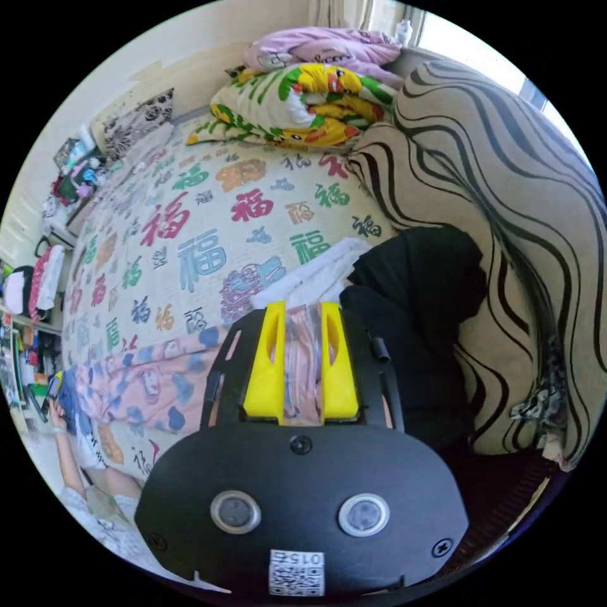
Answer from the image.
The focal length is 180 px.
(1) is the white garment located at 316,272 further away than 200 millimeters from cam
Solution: Yep
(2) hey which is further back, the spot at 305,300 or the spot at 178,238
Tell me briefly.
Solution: the spot at 178,238
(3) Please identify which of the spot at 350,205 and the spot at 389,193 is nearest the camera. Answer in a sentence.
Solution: The spot at 389,193 is nearer the lens.
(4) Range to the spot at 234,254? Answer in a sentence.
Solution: Its depth is about 338 millimeters.
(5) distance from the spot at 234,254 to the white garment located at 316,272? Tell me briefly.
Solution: Roughly 176 millimeters.
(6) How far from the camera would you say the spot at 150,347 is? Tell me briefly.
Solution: Looks like 289 millimeters.
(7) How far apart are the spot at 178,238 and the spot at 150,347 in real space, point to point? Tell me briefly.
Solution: About 260 millimeters, straight-line.
